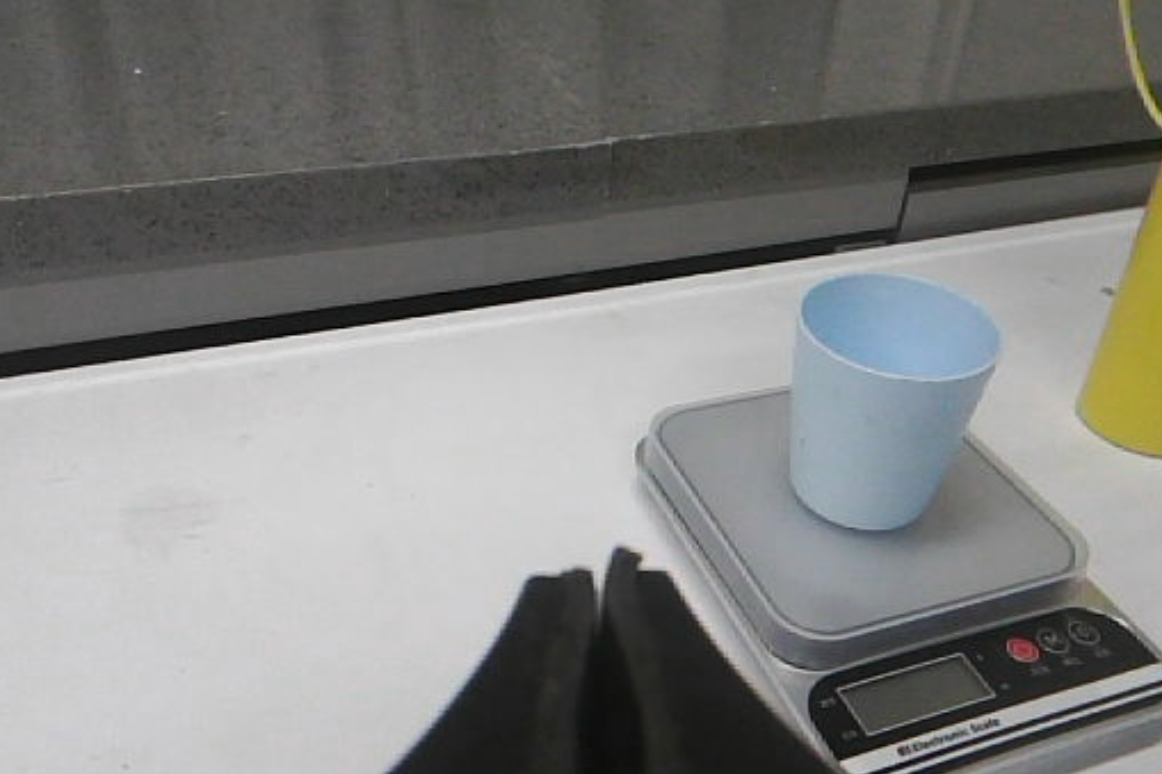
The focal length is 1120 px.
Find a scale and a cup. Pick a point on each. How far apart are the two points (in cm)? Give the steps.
Scale: pixel (946, 654), depth: about 41.7 cm
Cup: pixel (859, 368), depth: about 39.4 cm
Offset across the image: about 11.2 cm
Depth offset = 41.7 - 39.4 = 2.3 cm
Total distance = sqrt(offset across the image^2 + depth offset^2) = sqrt(11.2^2 + 2.3^2) = 11.4 cm
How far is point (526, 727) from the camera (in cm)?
8.4
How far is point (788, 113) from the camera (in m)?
0.656
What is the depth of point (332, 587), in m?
0.455
